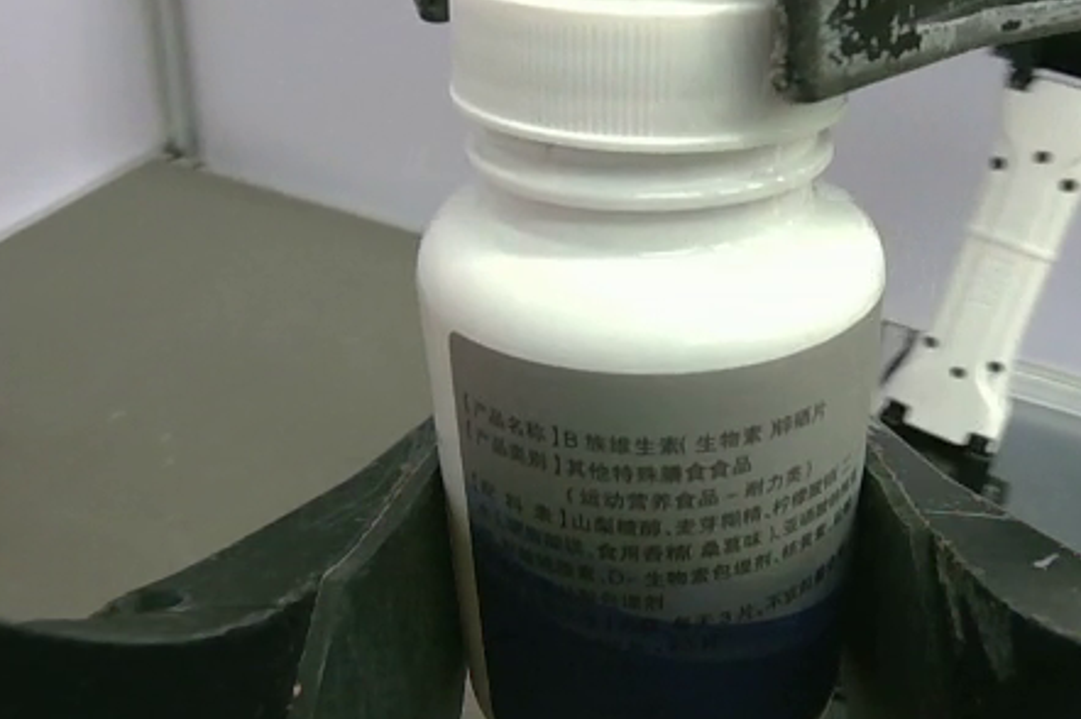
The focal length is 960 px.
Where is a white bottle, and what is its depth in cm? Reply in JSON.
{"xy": [649, 297], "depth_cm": 8.6}
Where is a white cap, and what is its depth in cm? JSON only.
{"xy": [583, 47], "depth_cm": 8.0}
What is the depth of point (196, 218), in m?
0.871
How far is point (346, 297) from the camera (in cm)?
80.7
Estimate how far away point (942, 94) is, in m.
0.763
